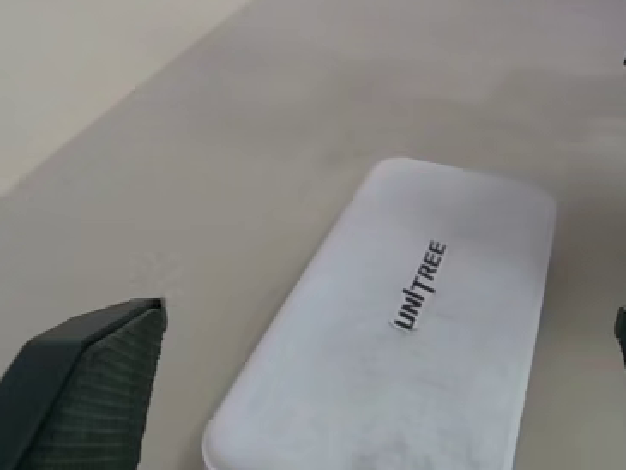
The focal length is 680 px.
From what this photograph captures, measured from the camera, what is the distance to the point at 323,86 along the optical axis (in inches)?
17.44

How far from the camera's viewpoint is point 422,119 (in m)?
0.40

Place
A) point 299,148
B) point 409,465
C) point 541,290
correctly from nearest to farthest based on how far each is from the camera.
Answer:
1. point 409,465
2. point 541,290
3. point 299,148

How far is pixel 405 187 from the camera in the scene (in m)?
0.30

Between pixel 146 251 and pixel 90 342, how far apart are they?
231 millimetres

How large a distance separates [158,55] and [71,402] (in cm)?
44.5

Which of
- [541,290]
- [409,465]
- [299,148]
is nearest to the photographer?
[409,465]

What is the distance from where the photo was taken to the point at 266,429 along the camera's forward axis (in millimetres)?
192

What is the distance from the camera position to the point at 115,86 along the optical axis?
443mm

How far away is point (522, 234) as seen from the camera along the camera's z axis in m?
0.28

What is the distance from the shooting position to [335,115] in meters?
0.41

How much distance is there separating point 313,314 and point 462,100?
0.24m

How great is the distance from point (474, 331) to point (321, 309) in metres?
0.05

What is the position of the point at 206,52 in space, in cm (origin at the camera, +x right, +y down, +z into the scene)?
(-7.4, -12.8, 48.7)

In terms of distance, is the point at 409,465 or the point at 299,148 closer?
the point at 409,465

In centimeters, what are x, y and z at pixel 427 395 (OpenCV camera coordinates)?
(3.6, 5.0, 20.4)

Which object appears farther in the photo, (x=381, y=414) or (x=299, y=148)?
(x=299, y=148)

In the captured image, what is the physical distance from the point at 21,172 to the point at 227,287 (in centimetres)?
15.2

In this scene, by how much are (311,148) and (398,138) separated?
0.05 metres

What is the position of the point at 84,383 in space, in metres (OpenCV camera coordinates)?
(-0.025, 0.016, 0.073)

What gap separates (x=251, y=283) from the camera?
0.28m

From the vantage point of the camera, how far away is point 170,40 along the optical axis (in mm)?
507

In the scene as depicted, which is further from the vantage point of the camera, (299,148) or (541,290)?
(299,148)
